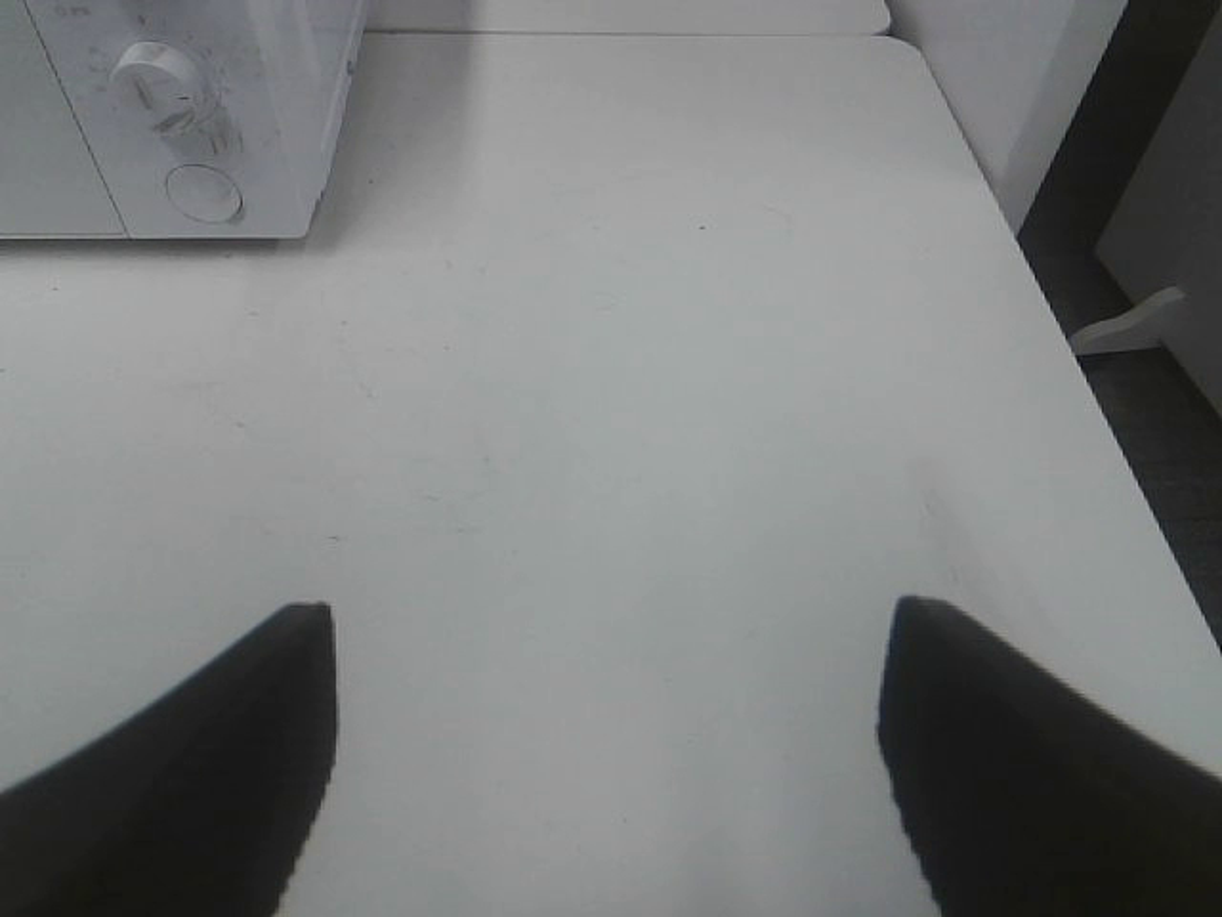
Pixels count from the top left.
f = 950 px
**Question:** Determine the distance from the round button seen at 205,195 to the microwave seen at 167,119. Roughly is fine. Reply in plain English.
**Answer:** About 57 millimetres.

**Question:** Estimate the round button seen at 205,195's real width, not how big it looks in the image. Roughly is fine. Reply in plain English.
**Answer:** Probably around 36 millimetres.

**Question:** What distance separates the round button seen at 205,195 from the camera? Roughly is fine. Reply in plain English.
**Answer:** That's 485 millimetres.

